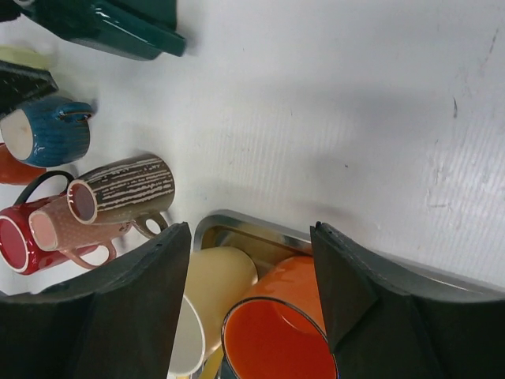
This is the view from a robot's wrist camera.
<question>The gripper is over the blue mug at <46, 132> and must go to the small orange-red cup at <274, 333>. Which way across the image should it move, left or right?
1) left
2) right</question>
<answer>2</answer>
<question>If the image were rotated by 180 degrees, would the blue mug at <46, 132> lie to the right or left of the small orange-red cup at <274, 333>?
1) left
2) right</question>
<answer>2</answer>
